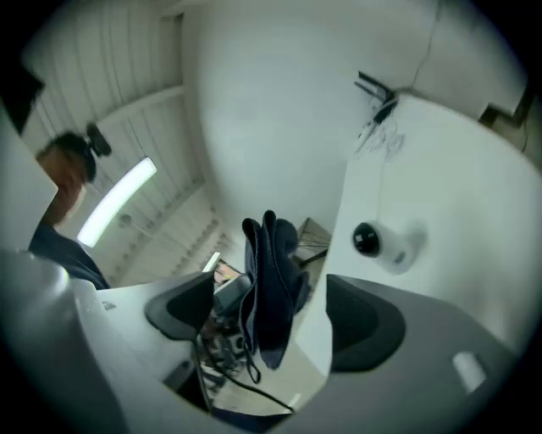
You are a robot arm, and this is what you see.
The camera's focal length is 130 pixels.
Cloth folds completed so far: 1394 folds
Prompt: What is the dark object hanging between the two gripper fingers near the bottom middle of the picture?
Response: It is a piece of dark blue fabric, folded and bunched up.

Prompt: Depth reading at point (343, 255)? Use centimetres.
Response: I'd estimate 38.3 cm.

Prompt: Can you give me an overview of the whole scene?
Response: The view is tilted and fisheye-distorted, showing a room with pale walls, a ribbed ceiling and a bright tube-shaped light. A dark cloth hangs between the gripper's black-tipped fingers, and a white surface on the right holds a small white object with a round black part. A dark-haired person is partly visible at the left edge.

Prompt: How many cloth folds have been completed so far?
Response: 1394 folds

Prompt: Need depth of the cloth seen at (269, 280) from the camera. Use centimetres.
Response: 7.4 cm, roughly.

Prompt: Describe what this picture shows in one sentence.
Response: A wide-angle view from a gripper shows a dark folded cloth between its two fingers, with a white surface on the right and a person on the left.

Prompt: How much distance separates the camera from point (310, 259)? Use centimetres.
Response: Point (310, 259) sits about 248.1 cm away.

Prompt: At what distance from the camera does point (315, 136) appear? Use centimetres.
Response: Depth: 90.4 cm.

